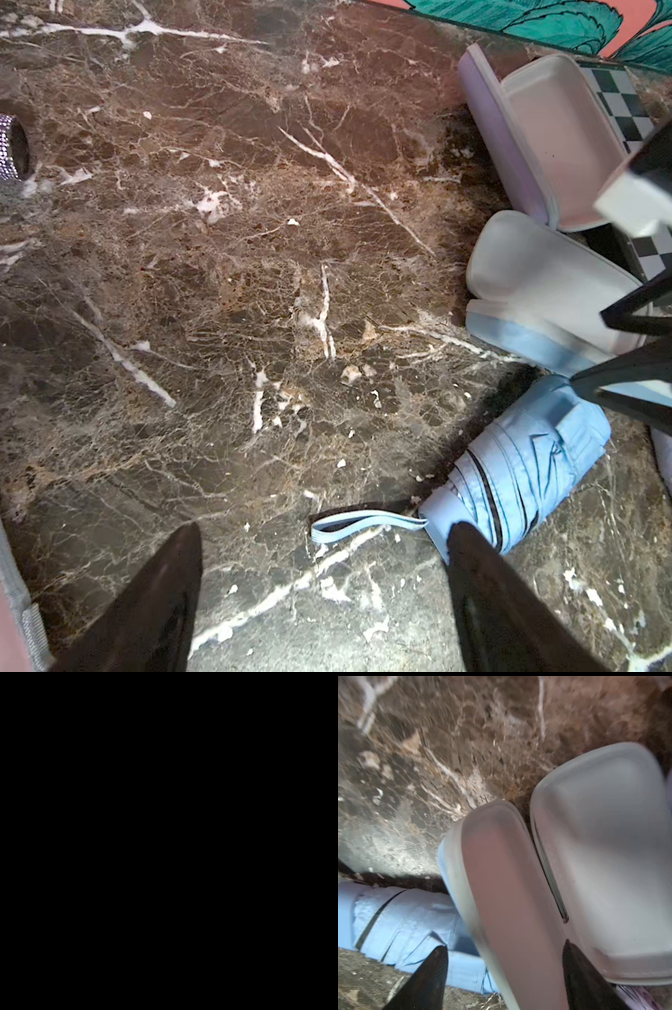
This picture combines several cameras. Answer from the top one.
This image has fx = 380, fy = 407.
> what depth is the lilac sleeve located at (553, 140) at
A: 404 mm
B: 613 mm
A
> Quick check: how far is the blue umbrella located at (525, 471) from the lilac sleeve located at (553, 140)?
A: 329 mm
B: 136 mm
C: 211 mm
A
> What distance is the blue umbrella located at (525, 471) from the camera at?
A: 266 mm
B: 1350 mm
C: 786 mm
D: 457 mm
A
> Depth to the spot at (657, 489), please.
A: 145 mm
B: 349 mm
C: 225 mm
B
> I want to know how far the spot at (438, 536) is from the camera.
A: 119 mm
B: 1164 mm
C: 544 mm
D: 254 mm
D
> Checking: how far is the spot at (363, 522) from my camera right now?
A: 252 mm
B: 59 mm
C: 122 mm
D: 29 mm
A
